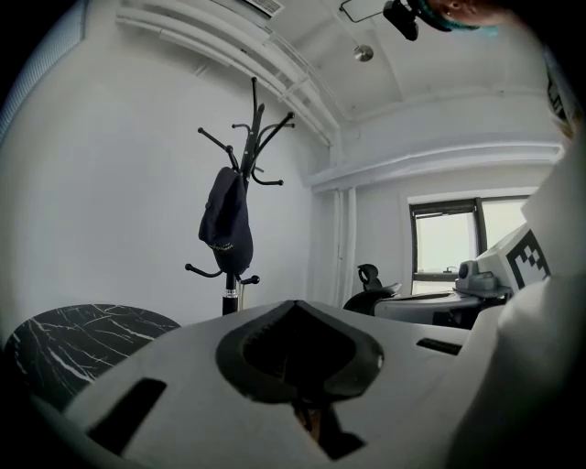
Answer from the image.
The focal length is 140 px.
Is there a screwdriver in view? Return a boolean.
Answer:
False
distance from camera to pixel [340, 295]? Reply in plain English.
Answer:
The depth of pixel [340, 295] is 152.8 cm.
Point to a rack. Don't guess: give "n/a" if it isn't shown.
Answer:
[253, 137]
Estimate depth: pixel [341, 196]. Reply in plain English.
Answer:
In this image, the depth of pixel [341, 196] is roughly 170.9 cm.
